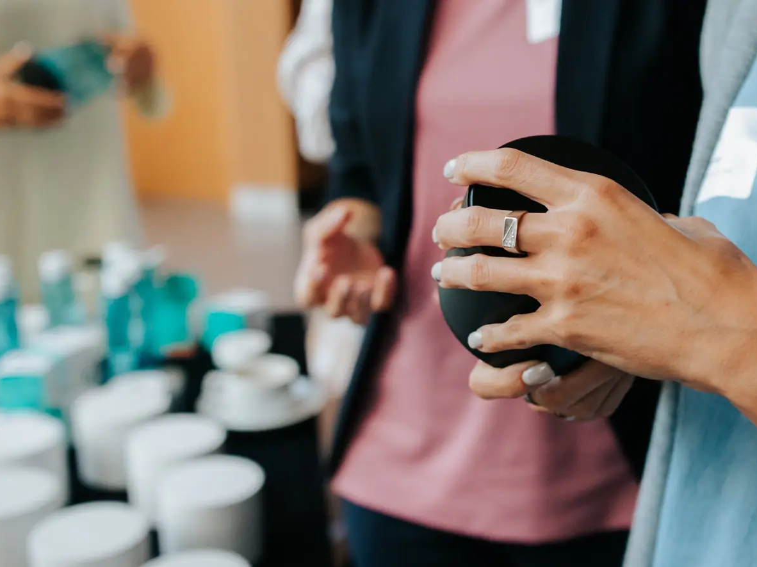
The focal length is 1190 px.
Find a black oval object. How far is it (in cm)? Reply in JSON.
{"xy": [509, 304], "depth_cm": 61.5}
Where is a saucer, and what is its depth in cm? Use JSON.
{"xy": [267, 415], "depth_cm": 115.0}
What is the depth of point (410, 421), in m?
0.965
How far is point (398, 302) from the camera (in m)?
0.964
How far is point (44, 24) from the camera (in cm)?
147.5
